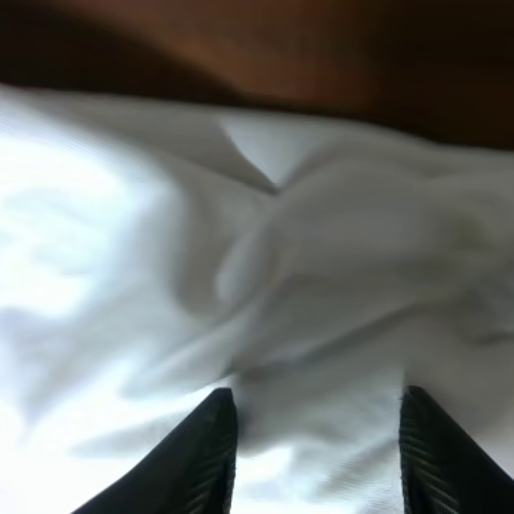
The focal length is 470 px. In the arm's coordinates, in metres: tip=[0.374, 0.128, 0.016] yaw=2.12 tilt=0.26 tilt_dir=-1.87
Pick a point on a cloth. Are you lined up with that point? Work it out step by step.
Cloth: at (140, 252)
Going straight down, the gripper lands at: (331, 378)
Offset right in the image ≈ -0.047 m
Offset up in the image ≈ 0.031 m
Image right, in the arm's axes = (cos(yaw), sin(yaw)) = (cos(2.12), sin(2.12)) = (-0.522, 0.853)
Image up, in the arm's axes = (-sin(yaw), cos(yaw)) = (-0.853, -0.522)
Move = offset right × image right + offset up × image up = -0.047 × (-0.522, 0.853) + 0.031 × (-0.853, -0.522) = (-0.002, -0.056) m
New position = tip + move = (0.374, 0.128) + (-0.002, -0.056) = (0.372, 0.072) m
Distance to move = √((-0.002)² + (-0.056)²) = 0.056 m
Lined up (within 0.02 m)? 0.056 ≥ 0.02, so no
